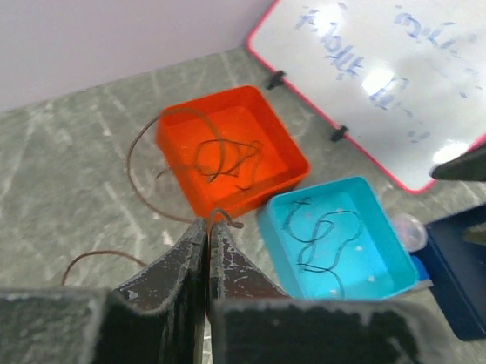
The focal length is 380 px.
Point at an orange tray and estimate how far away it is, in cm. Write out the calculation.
Position in the image: (269, 172)
Opposite edges: (203, 97), (260, 205)
Apparent size = sqrt((260 - 203)^2 + (205 - 97)^2) = 122 px
Physical size ≈ 19.7 cm
Distance = focal length * physical size / apparent size = 380 * 19.7 / 122 = 61.4 cm
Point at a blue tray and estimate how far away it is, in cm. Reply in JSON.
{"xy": [341, 259], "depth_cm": 58.4}
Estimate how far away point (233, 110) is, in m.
0.67
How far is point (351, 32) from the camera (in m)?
0.64
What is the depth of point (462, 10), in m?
0.57
